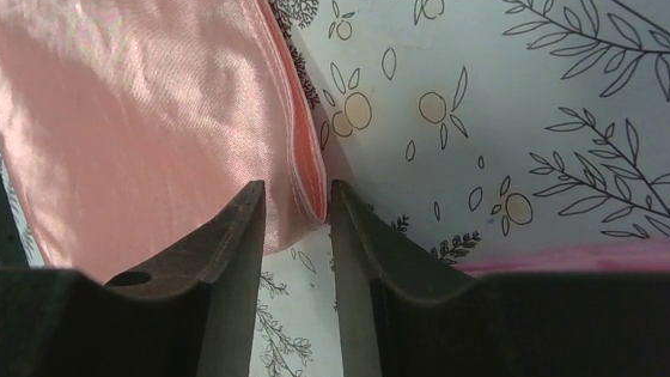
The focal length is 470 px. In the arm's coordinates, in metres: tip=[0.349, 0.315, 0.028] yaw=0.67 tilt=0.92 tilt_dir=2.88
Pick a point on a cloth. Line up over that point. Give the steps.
Cloth: at (101, 10)
Where the gripper would land: (311, 187)
Error right in the image: about -0.123 m
Error up in the image: about 0.062 m
Image right, in the arm's axes = (cos(yaw), sin(yaw)) = (cos(0.67), sin(0.67)) = (0.784, 0.621)
Image up, in the arm's axes = (-sin(yaw), cos(yaw)) = (-0.621, 0.784)
Move = error right * image right + error up * image up = -0.123 * (0.784, 0.621) + 0.062 * (-0.621, 0.784) = (-0.135, -0.028) m
Target = tip + move = (0.349, 0.315) + (-0.135, -0.028) = (0.214, 0.287) m
Length of the move = sqrt((-0.135)^2 + (-0.028)^2) = 0.138 m
Lined up before moving (within 0.02 m)? 0.138 >= 0.02, so no
